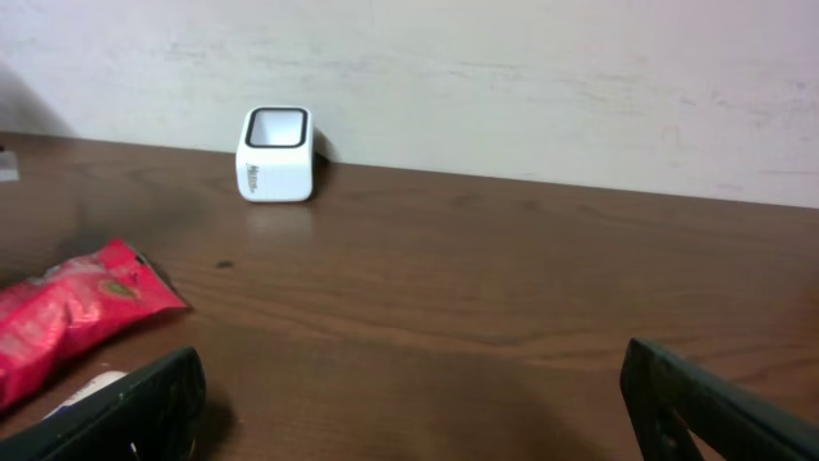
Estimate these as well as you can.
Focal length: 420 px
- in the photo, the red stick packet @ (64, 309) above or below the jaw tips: Above.
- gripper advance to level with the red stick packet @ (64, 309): 6.2 in.
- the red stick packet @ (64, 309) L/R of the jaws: Left.
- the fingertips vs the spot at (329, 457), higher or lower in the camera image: Higher.
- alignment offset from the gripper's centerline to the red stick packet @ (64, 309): Left: 9.2 in / down: 3.7 in.
